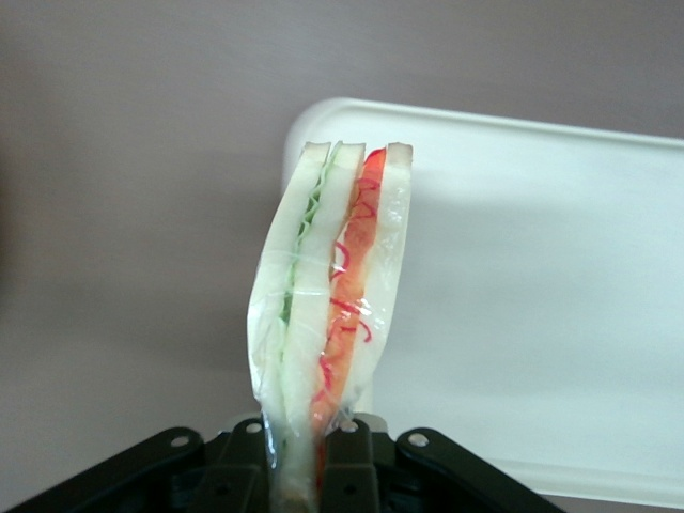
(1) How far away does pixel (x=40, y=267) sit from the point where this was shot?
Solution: 28.4 centimeters
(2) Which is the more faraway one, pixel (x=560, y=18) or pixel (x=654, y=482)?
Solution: pixel (x=654, y=482)
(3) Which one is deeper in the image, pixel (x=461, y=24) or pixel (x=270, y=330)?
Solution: pixel (x=461, y=24)
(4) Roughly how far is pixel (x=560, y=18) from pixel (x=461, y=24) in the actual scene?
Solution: 5.7 centimeters
